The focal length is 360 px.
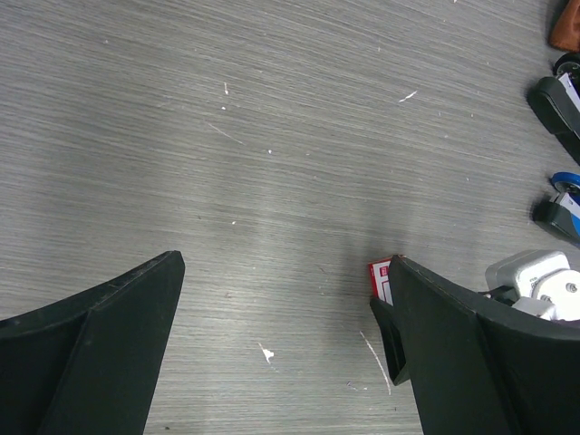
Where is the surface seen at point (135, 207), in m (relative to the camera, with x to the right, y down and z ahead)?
(-0.129, -0.010, 0.296)

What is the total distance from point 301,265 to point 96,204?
0.608 ft

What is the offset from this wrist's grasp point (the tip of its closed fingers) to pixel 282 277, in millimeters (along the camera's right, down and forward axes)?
(-5, 38, 185)

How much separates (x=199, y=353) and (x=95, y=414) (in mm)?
245

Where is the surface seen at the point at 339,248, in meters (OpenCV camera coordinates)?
(0.048, 0.029, 0.350)

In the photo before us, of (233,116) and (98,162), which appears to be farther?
(233,116)

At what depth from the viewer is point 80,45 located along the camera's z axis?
0.281 meters

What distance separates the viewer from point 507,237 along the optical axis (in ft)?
1.345

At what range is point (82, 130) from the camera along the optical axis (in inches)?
11.14

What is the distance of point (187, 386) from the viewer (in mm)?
312

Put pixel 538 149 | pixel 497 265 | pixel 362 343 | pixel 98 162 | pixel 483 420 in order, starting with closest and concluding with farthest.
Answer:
pixel 483 420 < pixel 497 265 < pixel 98 162 < pixel 362 343 < pixel 538 149

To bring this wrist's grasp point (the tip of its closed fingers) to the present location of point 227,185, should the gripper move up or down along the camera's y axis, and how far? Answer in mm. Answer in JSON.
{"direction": "up", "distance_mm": 47}

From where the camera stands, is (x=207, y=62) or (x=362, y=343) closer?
(x=207, y=62)

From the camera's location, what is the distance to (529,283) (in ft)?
0.637

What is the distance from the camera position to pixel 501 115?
1.318 ft

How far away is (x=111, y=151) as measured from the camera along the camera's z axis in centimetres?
29.0

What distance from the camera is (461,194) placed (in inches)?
15.34

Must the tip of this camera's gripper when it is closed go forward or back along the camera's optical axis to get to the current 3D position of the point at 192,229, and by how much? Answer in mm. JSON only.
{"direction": "forward", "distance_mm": 160}

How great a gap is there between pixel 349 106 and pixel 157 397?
32.0cm

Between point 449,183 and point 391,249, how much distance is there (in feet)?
0.328

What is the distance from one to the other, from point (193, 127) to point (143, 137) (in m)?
0.042

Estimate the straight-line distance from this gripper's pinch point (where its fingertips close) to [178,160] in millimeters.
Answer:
193

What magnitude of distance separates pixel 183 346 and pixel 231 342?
0.042 meters

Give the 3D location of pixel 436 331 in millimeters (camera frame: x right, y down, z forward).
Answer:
(42, 32, 101)

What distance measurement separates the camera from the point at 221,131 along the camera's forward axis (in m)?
0.314

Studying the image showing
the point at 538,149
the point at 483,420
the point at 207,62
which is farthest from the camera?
the point at 538,149
